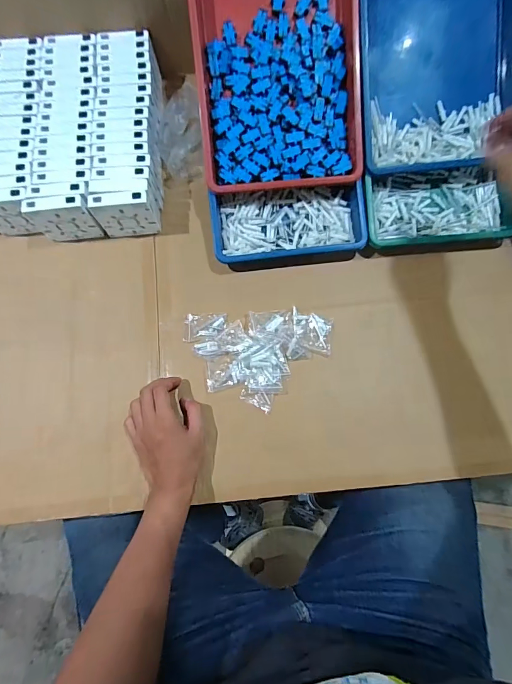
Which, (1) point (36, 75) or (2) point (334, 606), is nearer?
(2) point (334, 606)

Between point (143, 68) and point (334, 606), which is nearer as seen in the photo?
point (334, 606)

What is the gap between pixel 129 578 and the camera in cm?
35.2

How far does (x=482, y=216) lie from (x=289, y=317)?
363 millimetres

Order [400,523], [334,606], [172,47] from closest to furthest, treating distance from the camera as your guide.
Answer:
[334,606] → [400,523] → [172,47]

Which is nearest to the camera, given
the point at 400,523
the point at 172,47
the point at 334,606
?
the point at 334,606

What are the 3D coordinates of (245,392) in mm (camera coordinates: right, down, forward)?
(-15, 74, 526)

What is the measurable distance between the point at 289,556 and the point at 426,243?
2.377 ft

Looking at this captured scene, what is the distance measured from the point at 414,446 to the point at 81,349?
0.54m

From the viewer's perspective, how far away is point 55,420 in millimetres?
544

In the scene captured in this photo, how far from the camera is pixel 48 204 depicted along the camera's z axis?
0.53m

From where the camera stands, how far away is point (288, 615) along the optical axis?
1.368 ft

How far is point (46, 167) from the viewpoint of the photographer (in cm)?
54.2

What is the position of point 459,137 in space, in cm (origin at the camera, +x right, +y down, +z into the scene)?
(31.8, -31.9, 55.6)

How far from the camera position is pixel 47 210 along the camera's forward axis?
0.53 meters

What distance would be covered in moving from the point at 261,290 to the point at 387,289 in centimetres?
20.0

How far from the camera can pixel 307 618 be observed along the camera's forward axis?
41.2cm

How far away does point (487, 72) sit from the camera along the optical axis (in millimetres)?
550

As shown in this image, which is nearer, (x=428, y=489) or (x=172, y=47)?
(x=428, y=489)

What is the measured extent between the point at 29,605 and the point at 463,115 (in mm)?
1650

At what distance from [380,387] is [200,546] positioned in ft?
1.20

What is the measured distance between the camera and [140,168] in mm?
533

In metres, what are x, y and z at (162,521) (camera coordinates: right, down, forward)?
(-0.106, 0.203, 0.404)
